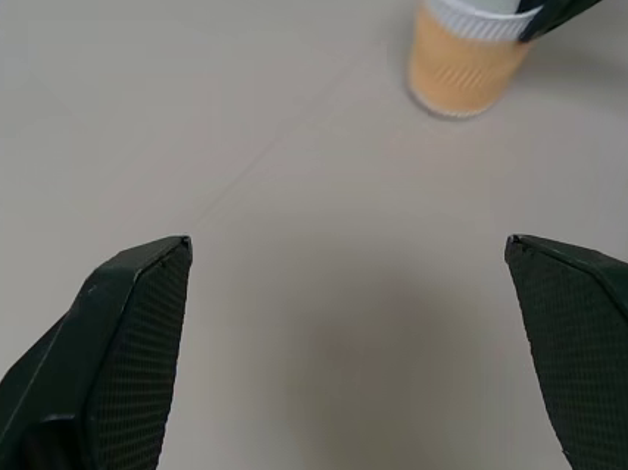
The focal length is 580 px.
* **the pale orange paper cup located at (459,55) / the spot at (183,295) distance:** 24.6 centimetres.
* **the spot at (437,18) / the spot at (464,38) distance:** 1.7 centimetres.
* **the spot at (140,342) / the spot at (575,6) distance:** 26.2 centimetres.
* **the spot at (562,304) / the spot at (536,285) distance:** 0.9 centimetres.
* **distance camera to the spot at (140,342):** 7.4 centimetres.
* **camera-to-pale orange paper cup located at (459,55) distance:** 29.9 centimetres.
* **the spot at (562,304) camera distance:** 8.6 centimetres.
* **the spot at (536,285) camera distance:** 9.5 centimetres.
